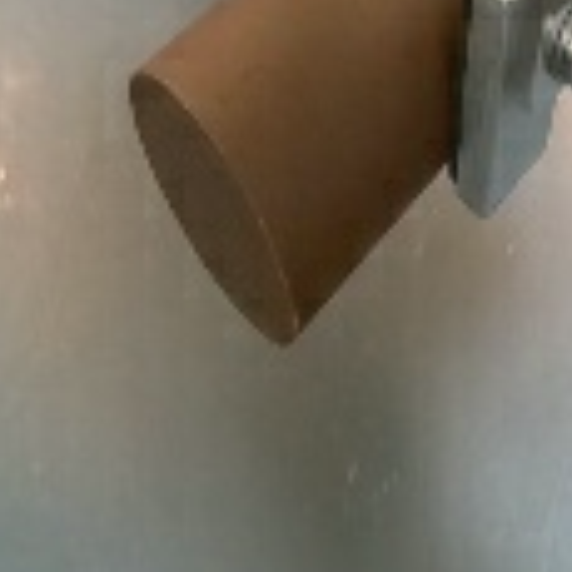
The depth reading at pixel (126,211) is 22.9 centimetres.
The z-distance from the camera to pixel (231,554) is 18.6 centimetres.
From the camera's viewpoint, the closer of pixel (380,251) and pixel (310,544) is pixel (310,544).
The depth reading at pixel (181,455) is 19.7 centimetres.
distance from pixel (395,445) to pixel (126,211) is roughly 9.3 centimetres
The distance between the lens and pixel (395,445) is 19.4 centimetres.
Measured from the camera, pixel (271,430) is 19.8 centimetres away.
